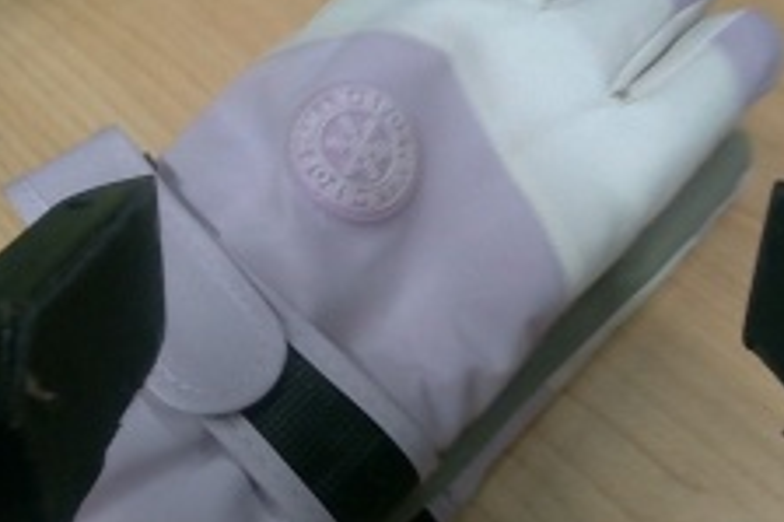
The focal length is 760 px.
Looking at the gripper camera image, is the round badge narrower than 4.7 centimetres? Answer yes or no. Yes.
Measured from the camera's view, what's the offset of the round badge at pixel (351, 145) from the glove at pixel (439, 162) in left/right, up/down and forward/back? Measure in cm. 1.8 centimetres left, 0.3 centimetres up, 0.7 centimetres back.
